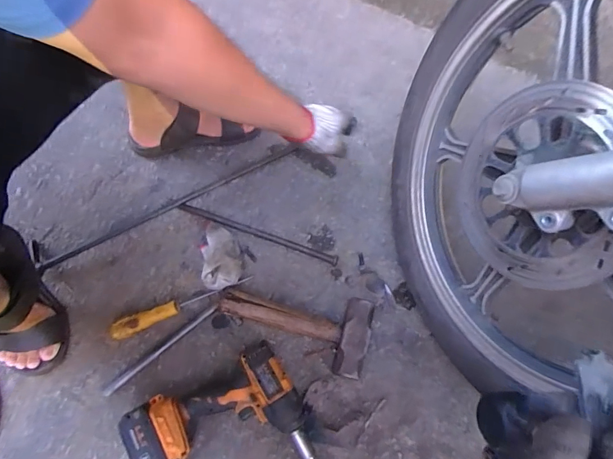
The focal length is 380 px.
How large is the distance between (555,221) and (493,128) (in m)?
0.151

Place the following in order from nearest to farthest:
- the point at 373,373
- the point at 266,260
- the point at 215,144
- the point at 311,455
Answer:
the point at 311,455 → the point at 373,373 → the point at 266,260 → the point at 215,144

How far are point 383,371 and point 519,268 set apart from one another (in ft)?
0.967

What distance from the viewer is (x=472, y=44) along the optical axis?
1.661 feet

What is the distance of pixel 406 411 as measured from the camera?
619 mm

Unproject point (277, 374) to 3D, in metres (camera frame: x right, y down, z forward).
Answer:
(-0.044, 0.217, 0.570)

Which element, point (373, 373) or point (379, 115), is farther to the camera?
point (379, 115)

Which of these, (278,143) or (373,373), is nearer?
(373,373)

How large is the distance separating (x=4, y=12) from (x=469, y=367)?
0.618m

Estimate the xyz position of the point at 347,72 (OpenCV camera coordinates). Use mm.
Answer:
(90, -352, 846)

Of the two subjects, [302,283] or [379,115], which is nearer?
[302,283]

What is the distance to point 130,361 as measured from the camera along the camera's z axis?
623 millimetres

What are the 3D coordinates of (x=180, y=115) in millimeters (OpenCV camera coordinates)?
(-232, -210, 692)

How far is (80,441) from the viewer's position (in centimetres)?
59.1

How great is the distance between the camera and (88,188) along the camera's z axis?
73.8cm

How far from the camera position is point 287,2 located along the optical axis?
920mm

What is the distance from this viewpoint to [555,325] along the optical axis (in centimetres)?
68.4

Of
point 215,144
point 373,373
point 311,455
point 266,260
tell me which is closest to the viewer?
point 311,455

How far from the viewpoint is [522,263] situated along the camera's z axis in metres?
0.432

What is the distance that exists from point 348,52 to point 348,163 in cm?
28.6

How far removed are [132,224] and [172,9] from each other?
1.571ft

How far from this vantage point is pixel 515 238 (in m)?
0.439

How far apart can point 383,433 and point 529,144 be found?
47.3 cm
